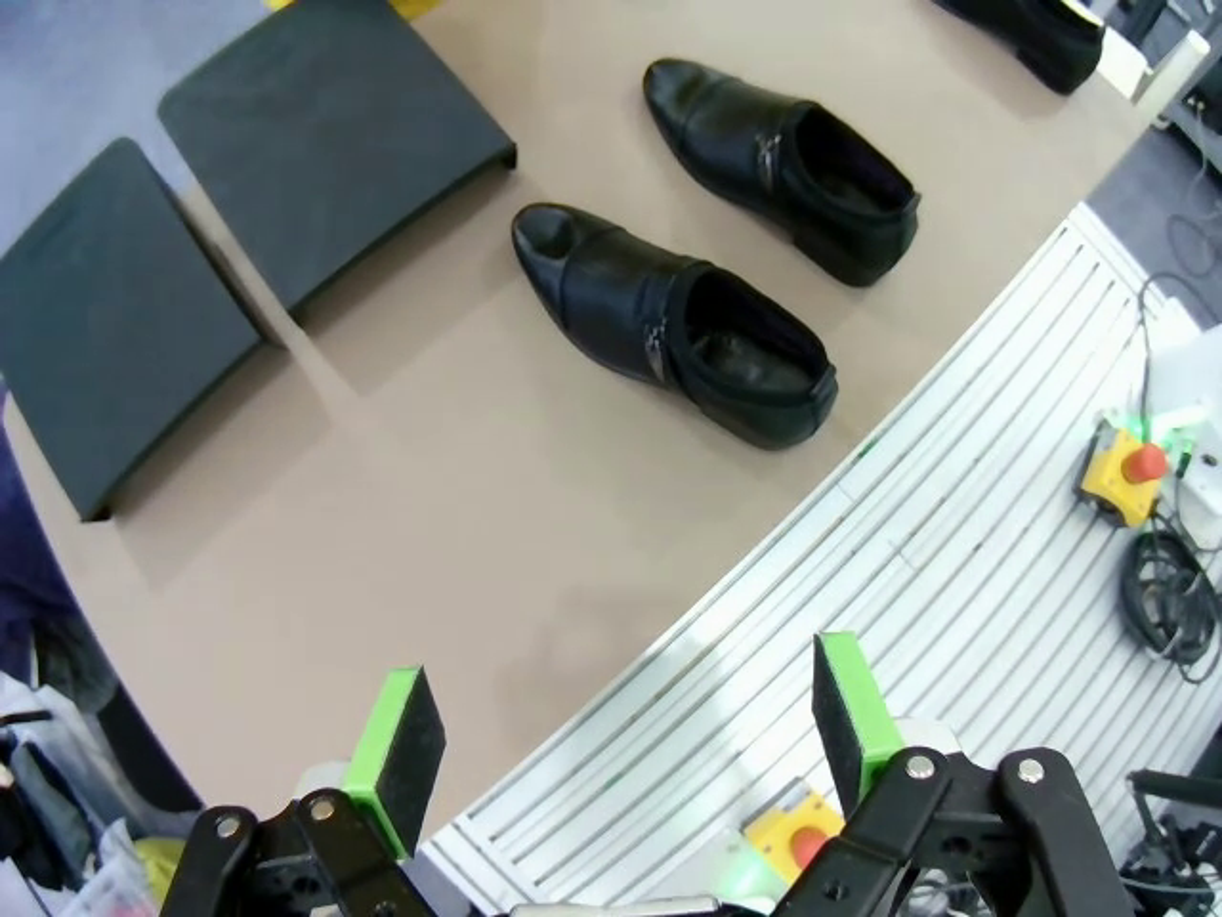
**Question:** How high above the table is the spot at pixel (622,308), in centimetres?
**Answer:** Approx. 6.0 cm

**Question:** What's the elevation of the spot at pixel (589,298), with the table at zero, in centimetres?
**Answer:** Approx. 4.5 cm

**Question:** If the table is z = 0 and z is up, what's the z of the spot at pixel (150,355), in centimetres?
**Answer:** Approx. 7.4 cm

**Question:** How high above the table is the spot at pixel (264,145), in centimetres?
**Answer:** Approx. 9.1 cm

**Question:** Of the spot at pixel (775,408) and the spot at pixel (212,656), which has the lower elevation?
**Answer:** The spot at pixel (212,656)

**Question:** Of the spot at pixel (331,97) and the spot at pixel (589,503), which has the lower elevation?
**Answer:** The spot at pixel (589,503)

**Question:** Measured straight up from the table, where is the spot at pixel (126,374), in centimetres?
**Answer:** Approx. 7.5 cm

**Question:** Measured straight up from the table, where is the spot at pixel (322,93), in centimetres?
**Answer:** Approx. 9.3 cm

